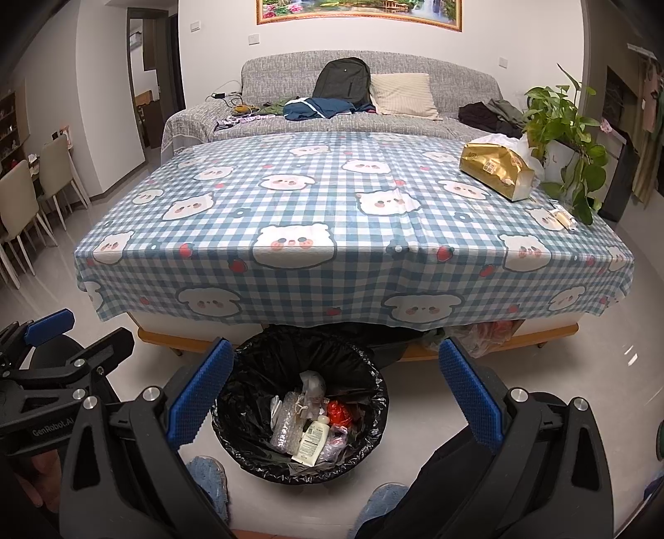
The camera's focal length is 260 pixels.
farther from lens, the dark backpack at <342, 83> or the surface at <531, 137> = dark backpack at <342, 83>
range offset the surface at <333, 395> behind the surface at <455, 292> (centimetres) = 17
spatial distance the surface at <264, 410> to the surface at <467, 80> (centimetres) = 220
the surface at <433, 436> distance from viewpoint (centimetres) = 51
